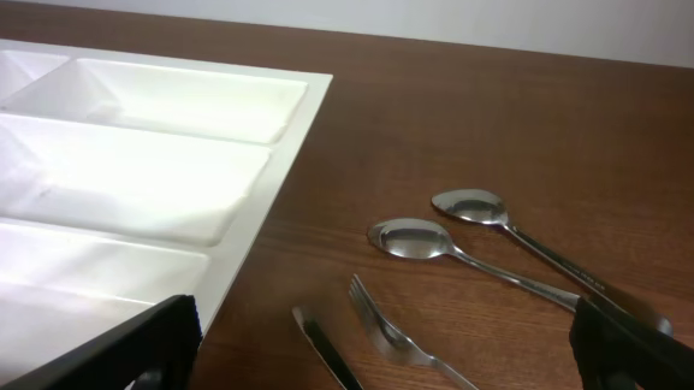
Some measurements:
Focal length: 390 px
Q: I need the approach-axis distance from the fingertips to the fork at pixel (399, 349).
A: 0.099 m.
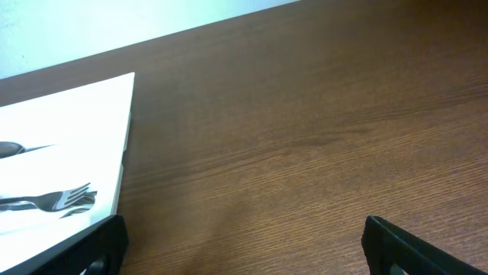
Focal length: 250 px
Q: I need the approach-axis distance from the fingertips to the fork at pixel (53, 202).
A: 0.152 m.
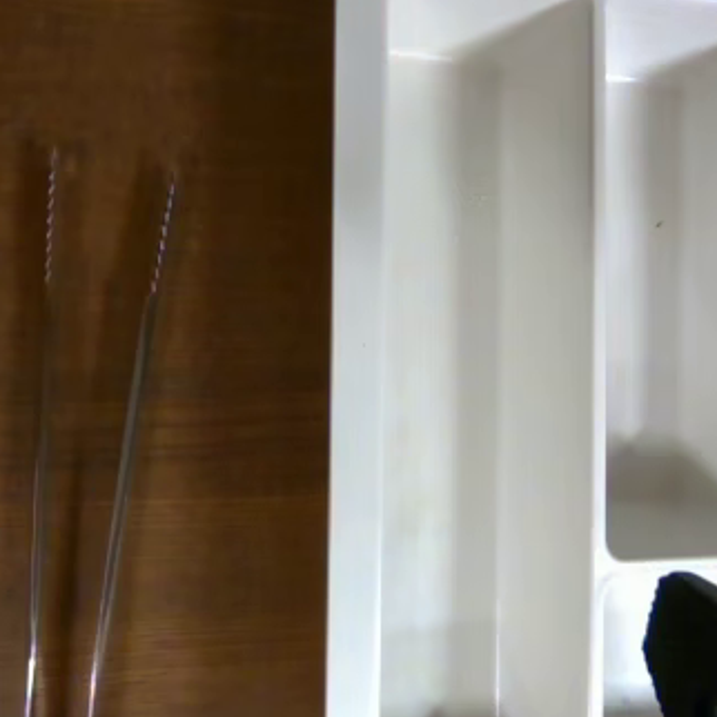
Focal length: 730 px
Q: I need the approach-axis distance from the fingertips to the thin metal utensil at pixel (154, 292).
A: 0.175 m.
